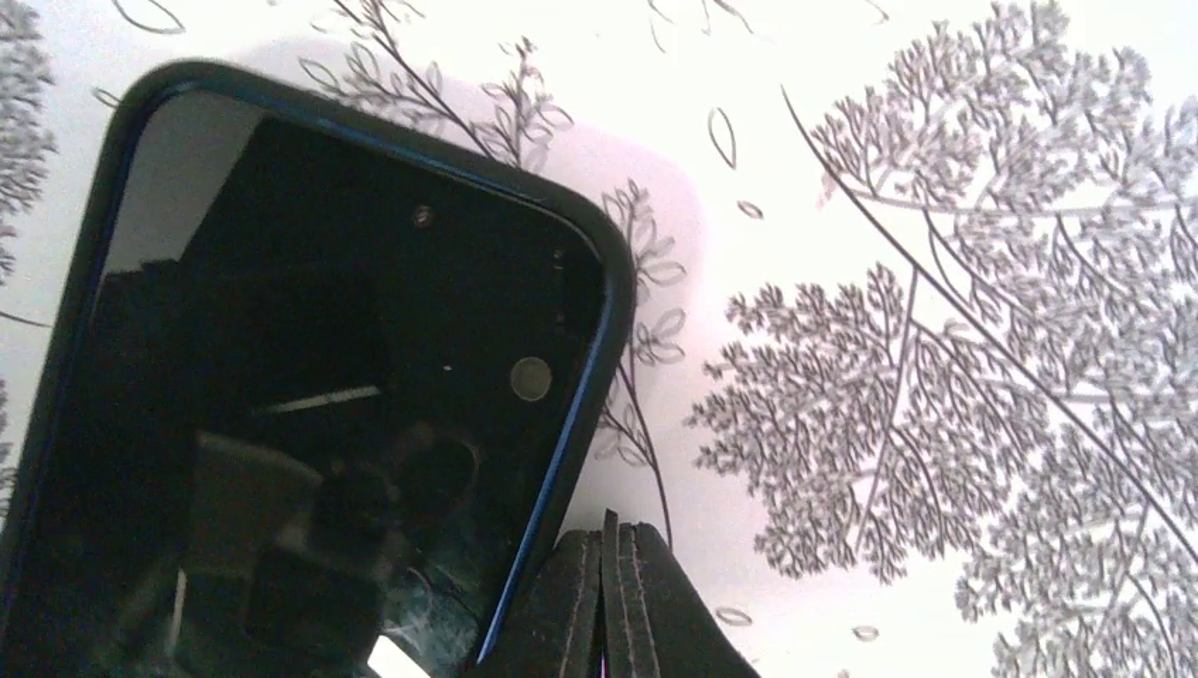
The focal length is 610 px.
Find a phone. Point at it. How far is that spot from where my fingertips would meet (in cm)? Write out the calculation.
Where the fingertips would meet: pixel (613, 560), depth ≈ 9.5 cm
Phone: pixel (342, 328), depth ≈ 8.5 cm
Forward = object depth - fingertip depth = 8.5 - 9.5 = -1.0 cm
Right of the fingertips ≈ -3.8 cm
Down from the fingertips ≈ -3.6 cm
Total distance = sqrt(forward^2 + right^2 + down^2) = sqrt((-1.0)^2 + (-3.8)^2 + (-3.6)^2) = 5.3 cm
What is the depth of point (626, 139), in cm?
8.9
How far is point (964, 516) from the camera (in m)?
0.095
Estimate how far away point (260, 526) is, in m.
0.090
